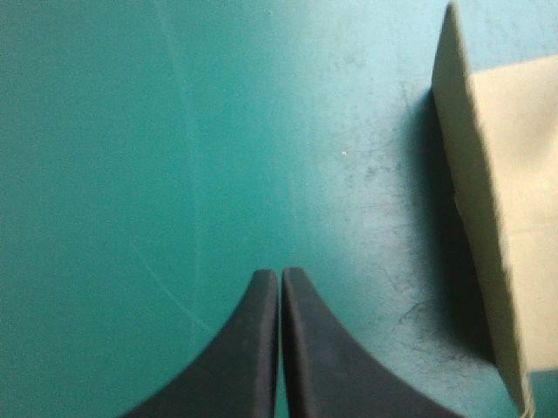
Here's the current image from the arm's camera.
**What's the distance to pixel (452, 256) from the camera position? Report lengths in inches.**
I'd say 10.5 in.

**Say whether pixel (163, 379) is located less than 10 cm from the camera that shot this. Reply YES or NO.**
NO

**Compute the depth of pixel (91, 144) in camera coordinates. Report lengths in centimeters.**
Maybe 31.6 cm.

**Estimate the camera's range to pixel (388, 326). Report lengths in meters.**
Pixel (388, 326) sits about 0.268 m away.

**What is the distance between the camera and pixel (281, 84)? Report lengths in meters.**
I'd estimate 0.302 m.

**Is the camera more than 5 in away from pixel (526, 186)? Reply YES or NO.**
YES

